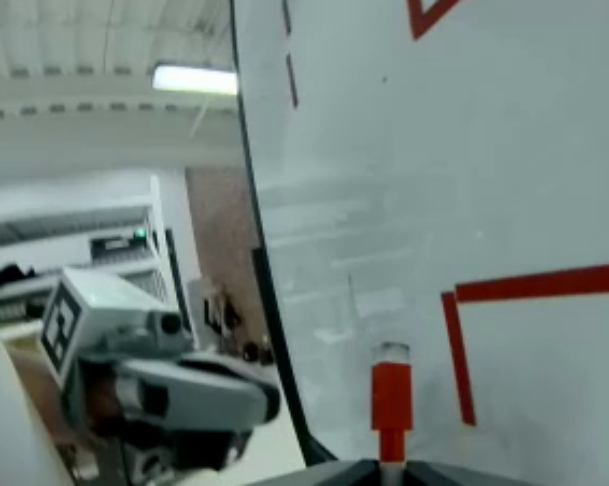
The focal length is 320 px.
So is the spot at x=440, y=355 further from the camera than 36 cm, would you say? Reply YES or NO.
NO

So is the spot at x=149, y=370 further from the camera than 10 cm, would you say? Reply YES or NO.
YES

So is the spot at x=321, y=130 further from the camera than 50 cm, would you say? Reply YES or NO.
NO

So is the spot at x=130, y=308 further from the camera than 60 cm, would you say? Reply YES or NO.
NO

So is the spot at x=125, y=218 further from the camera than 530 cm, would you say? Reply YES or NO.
NO

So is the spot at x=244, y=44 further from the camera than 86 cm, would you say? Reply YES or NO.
NO

